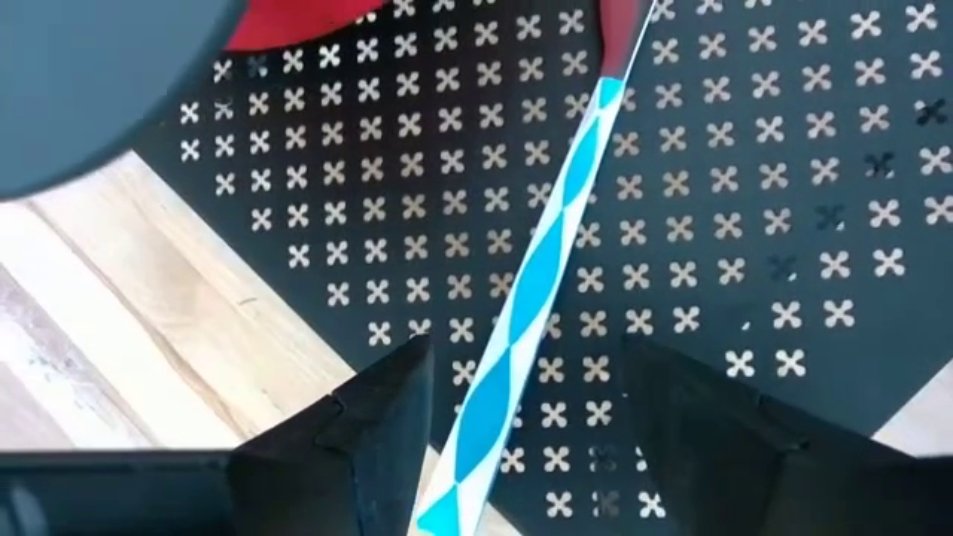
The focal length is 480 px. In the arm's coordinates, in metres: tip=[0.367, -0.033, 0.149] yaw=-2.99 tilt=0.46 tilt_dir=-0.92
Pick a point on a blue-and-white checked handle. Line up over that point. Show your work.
Blue-and-white checked handle: at (524, 316)
Going straight down, the gripper lands at: (530, 347)
Error right in the picture ≈ -0.002 m
Error up in the picture ≈ 0.007 m
Picture right, in the arm's axes = (cos(yaw), sin(yaw)) = (cos(-2.99), sin(-2.99)) = (-0.989, -0.151)
Picture up, in the arm's axes = (-sin(yaw), cos(yaw)) = (0.151, -0.989)
Move = error right · picture right + error up · picture up = -0.002 · (-0.989, -0.151) + 0.007 · (0.151, -0.989) = (0.003, -0.007) m
Target = tip + move = (0.367, -0.033) + (0.003, -0.007) = (0.370, -0.040) m
Distance to move = √(0.003² + (-0.007)²) = 0.008 m
Lined up to begin with (within 0.02 m)? 0.008 < 0.02, so yes
